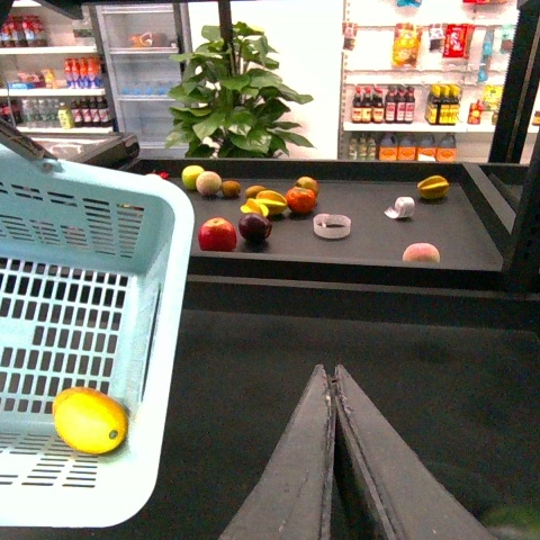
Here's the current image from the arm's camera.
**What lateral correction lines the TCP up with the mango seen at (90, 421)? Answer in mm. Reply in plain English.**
Relative to the jaws, the side-to-side position of the mango seen at (90, 421) is 193 mm to the left.

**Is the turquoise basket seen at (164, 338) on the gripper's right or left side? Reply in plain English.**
Measured against the claw, the turquoise basket seen at (164, 338) lies left.

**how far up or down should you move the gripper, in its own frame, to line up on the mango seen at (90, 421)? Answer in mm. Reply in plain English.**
The up/down move of the end effector in its own frame that lines it up with the mango seen at (90, 421) is 268 mm down.

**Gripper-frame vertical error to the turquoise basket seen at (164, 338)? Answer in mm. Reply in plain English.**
The up/down move of the end effector in its own frame that lines it up with the turquoise basket seen at (164, 338) is 162 mm down.

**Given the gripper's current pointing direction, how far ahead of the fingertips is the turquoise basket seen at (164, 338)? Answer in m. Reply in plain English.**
Depth-wise, along the approach, the turquoise basket seen at (164, 338) lies in front of the fingers by 0.221 m.

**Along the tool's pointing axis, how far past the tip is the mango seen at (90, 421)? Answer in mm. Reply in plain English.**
The approach depth from the fingertips to the mango seen at (90, 421) is about 226 mm.

